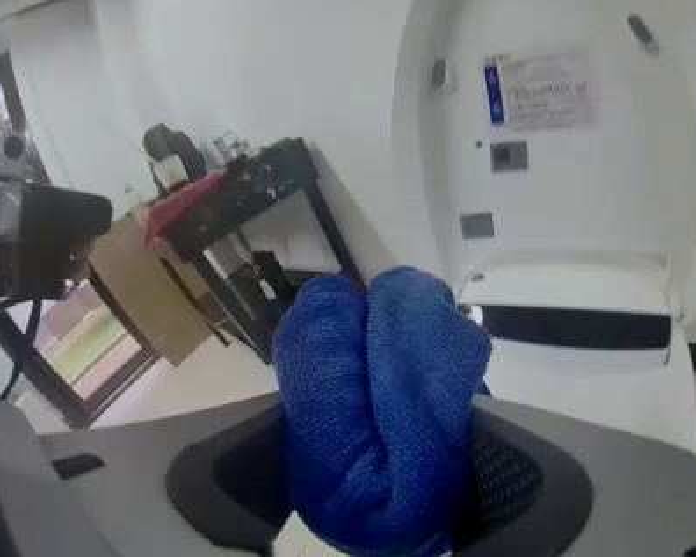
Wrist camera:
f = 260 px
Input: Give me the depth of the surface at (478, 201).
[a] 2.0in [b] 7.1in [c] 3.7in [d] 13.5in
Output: d
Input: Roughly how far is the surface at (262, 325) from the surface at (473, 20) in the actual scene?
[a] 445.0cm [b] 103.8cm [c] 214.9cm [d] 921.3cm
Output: b
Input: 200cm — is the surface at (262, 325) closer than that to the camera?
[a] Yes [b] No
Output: a
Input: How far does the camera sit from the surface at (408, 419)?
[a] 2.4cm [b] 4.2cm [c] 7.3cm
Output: c
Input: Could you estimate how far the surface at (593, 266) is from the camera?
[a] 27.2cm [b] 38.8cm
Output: a
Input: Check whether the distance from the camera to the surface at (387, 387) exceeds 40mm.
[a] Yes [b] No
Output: a
